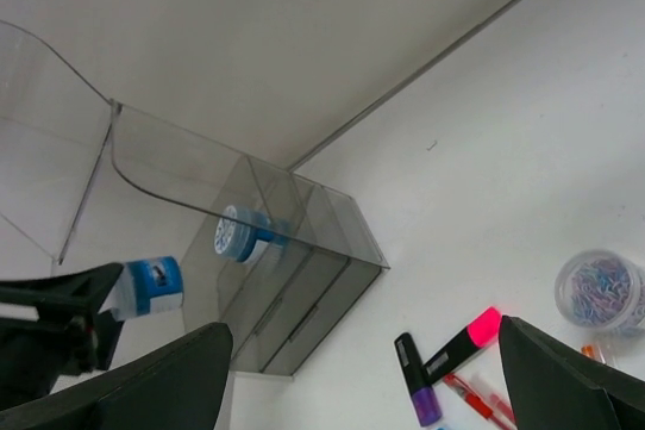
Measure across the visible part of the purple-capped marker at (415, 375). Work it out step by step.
Real size ≈ 10.3 cm
Edges: (401, 335), (432, 423)
Size in pixels = sqrt((432 - 401)^2 + (423 - 335)^2) = 93 px
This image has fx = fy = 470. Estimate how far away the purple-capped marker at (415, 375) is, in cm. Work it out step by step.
Distance from the camera = focal length * real size / size in pixels = 470 * 10.3 / 93 = 52.1 cm
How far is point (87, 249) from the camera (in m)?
0.665
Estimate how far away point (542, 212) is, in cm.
44.3
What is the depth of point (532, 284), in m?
0.433
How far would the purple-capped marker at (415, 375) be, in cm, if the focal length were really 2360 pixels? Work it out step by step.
Distance from the camera = focal length * real size / size in pixels = 2360 * 10.3 / 93 = 261.4 cm
